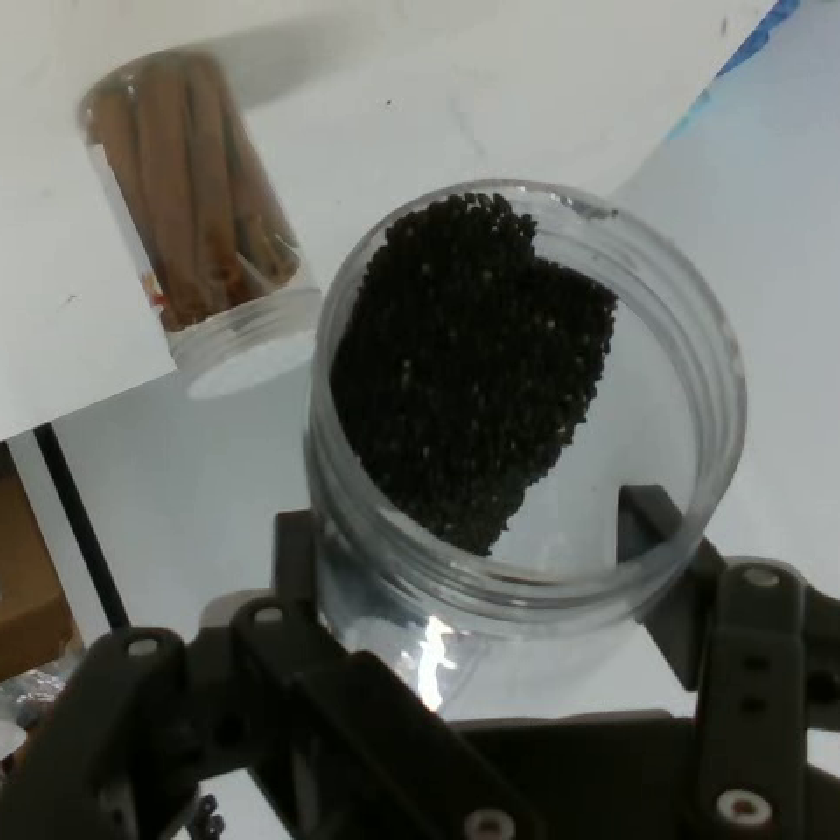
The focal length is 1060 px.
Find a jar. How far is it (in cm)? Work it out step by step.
Location: (233, 296)
Edges: (133, 63), (269, 377)
Size in the image = sqrt((269 - 133)^2 + (377 - 63)^2) = 342 px
True size: about 12.8 cm
Depth = focal length * true size / size in the image = 1060 * 12.8 / 342 = 39.7 cm
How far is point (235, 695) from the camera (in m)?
0.139
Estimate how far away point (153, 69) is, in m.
0.397
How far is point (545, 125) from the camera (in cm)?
65.7
